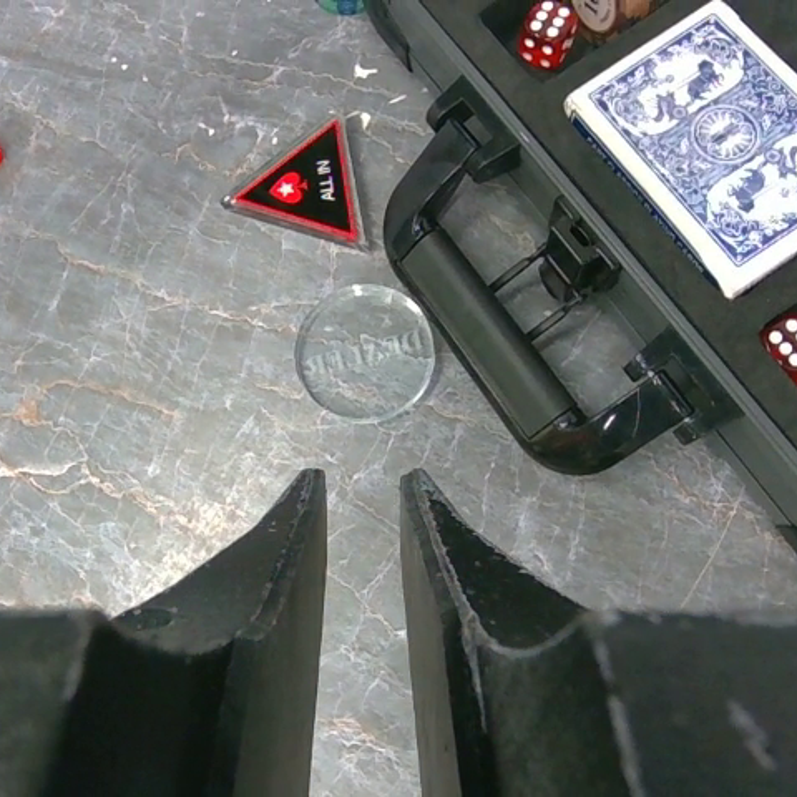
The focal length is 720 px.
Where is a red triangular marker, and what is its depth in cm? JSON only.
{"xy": [298, 195], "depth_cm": 31.2}
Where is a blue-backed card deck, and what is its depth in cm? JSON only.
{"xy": [752, 170], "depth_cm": 23.4}
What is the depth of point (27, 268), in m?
0.330
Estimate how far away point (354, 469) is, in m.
0.290
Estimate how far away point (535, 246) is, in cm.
30.1
